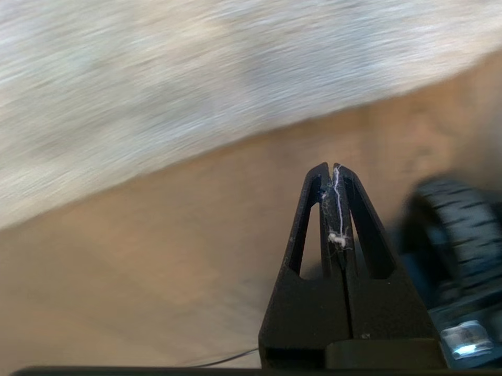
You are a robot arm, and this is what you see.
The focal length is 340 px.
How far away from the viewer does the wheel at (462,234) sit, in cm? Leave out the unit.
38.4
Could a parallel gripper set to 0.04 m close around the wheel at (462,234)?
No
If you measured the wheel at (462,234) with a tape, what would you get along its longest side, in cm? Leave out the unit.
12.9
